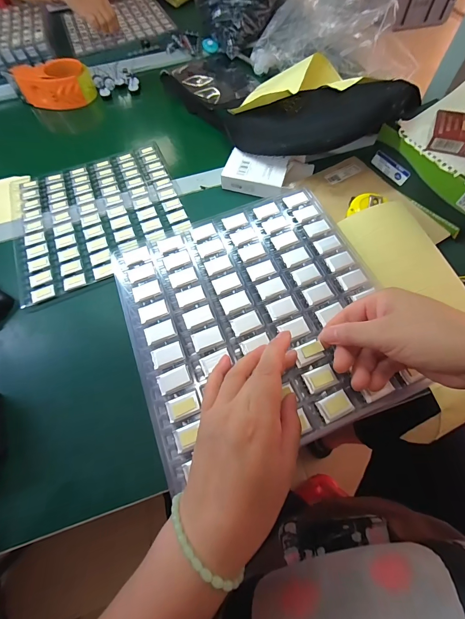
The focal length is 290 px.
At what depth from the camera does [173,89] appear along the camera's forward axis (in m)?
0.615

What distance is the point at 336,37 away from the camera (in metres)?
0.512

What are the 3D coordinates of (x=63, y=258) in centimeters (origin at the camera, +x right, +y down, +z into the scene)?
(-24.7, -7.6, 42.8)

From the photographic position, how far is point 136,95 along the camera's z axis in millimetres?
621

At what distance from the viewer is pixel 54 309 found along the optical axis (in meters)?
0.405

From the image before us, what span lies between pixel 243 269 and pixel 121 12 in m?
0.939

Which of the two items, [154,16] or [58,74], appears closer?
[58,74]

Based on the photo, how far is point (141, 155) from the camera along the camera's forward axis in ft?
1.698

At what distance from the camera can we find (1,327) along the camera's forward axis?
0.394m

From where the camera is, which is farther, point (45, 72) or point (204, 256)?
point (45, 72)

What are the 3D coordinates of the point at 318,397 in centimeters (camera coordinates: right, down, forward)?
(8.0, 8.0, 27.6)

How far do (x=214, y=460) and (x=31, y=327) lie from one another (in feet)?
1.060

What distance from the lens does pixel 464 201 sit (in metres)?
0.375

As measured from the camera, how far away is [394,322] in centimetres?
23.0

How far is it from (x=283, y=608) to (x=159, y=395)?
186 millimetres

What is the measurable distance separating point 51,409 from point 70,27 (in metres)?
0.968

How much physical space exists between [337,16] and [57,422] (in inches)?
30.35

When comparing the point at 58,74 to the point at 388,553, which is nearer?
the point at 388,553

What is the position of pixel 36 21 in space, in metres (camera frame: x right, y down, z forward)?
(-0.464, -0.684, 0.657)

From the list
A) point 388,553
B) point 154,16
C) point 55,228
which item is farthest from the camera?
point 154,16

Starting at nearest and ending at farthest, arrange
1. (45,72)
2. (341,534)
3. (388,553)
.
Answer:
(388,553), (341,534), (45,72)

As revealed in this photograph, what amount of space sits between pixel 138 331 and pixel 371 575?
0.280m

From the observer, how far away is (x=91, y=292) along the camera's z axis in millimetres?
413
